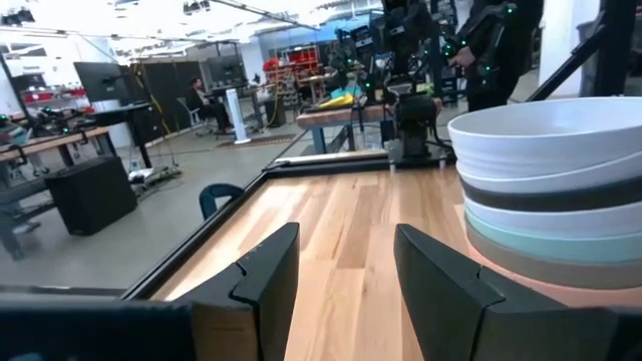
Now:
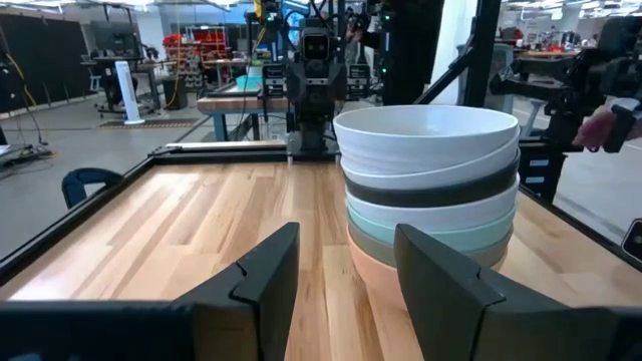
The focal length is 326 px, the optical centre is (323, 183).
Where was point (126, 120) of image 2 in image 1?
[236, 140]
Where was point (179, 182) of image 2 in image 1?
[290, 193]
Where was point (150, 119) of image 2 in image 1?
[255, 138]
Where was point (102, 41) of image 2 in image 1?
[216, 74]
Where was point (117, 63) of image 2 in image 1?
[228, 91]
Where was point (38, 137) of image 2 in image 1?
[172, 160]
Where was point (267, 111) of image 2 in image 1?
[362, 122]
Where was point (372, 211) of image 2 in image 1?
[496, 216]
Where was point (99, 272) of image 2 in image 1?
hidden
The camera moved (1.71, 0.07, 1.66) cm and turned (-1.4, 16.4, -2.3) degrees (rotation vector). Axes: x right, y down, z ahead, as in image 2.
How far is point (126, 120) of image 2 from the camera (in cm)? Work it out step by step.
In image 1: (236, 140)
Lens distortion: small
Corrected for the turn = (236, 140) rotated by (1.4, -16.4, 2.3) degrees = (126, 120)
Parallax in x = 126 - 126 = 0 px, too small to triangulate
Depth ≈ 485.8 cm
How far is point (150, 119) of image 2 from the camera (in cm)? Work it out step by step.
In image 1: (255, 138)
Lens distortion: small
Corrected for the turn = (255, 138) rotated by (1.4, -16.4, 2.3) degrees = (150, 119)
Parallax in x = 150 - 150 = 0 px, too small to triangulate
Depth ≈ 500.6 cm
